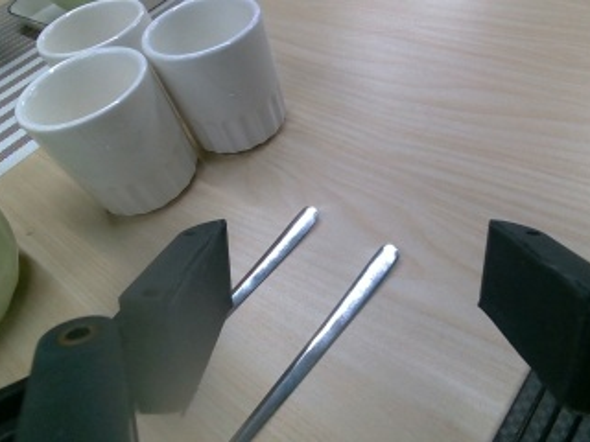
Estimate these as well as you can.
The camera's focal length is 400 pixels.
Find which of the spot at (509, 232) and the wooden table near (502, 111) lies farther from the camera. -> wooden table near (502, 111)
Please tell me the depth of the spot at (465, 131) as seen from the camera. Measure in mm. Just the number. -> 217
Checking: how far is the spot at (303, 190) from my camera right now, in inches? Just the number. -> 8.5
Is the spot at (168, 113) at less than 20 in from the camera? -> Yes.
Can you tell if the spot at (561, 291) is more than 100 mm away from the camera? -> No.
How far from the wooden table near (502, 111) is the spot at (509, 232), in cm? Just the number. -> 16.4
